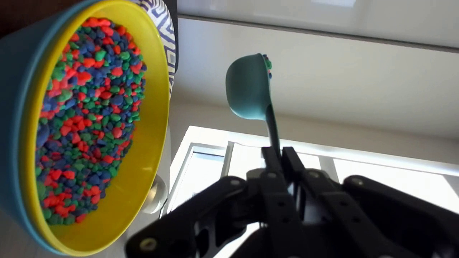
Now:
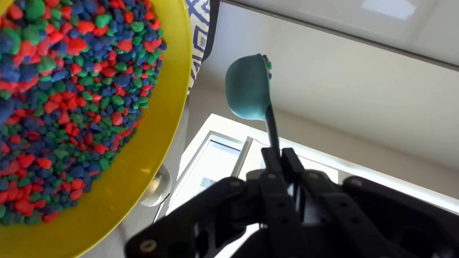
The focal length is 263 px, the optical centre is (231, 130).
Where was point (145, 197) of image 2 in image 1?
[147, 204]
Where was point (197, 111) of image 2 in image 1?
[176, 125]
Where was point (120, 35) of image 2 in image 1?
[113, 64]
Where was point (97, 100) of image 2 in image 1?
[99, 119]
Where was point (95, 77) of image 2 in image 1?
[95, 101]
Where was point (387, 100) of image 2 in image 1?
[349, 83]
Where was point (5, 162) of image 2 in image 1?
[43, 176]
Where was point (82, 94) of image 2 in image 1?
[87, 116]
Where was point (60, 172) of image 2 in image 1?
[81, 182]
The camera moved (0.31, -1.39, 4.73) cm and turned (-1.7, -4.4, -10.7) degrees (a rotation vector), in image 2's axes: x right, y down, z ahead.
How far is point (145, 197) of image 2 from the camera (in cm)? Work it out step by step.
In image 1: (147, 204)
Lens distortion: small
Without the rotation = (147, 204) rotated by (1.7, 4.4, 10.7) degrees = (158, 180)
Shift in y = 180 - 197 = -17 px
Pixels from centre = 180 - 130 = 50 px
Depth = (focal length * move down - pixels from centre * move ahead) / shift = (263 * (-1.39) - 50 * 4.73) / (-17) = (-365.57 - 236.5) / (-17) = -602.07 / (-17) = 35.4 cm
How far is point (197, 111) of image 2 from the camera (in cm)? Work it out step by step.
In image 1: (176, 125)
Lens distortion: small
Without the rotation = (176, 125) rotated by (1.7, 4.4, 10.7) degrees = (199, 109)
Shift in x = 199 - 197 = 2 px, too small to triangulate
Estimated depth ≈ 184.0 cm
